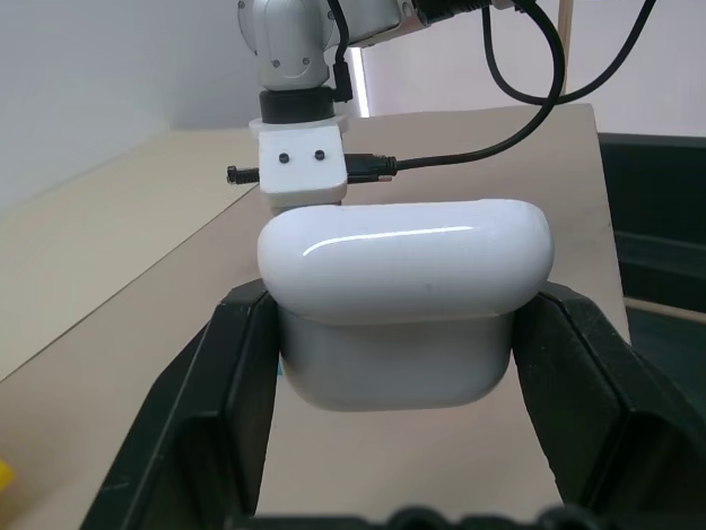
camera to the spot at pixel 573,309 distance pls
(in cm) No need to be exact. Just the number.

7

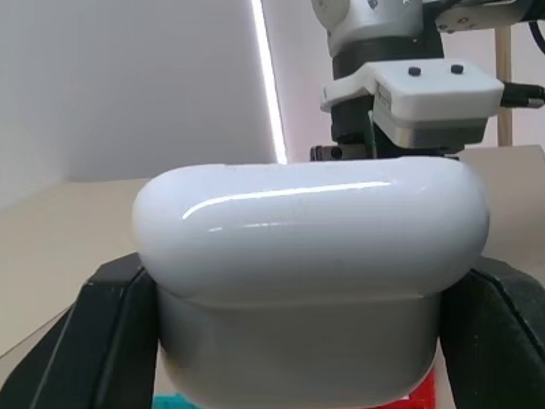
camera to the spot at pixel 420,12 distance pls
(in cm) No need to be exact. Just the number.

29

